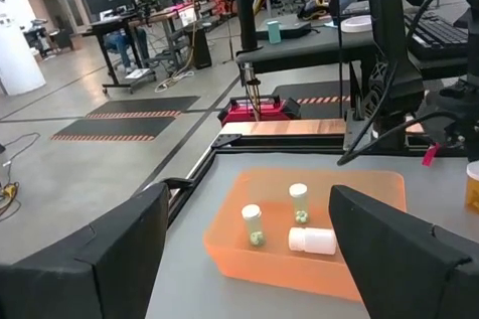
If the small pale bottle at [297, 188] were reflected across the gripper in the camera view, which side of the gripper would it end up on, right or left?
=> left
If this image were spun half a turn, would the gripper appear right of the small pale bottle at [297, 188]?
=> yes
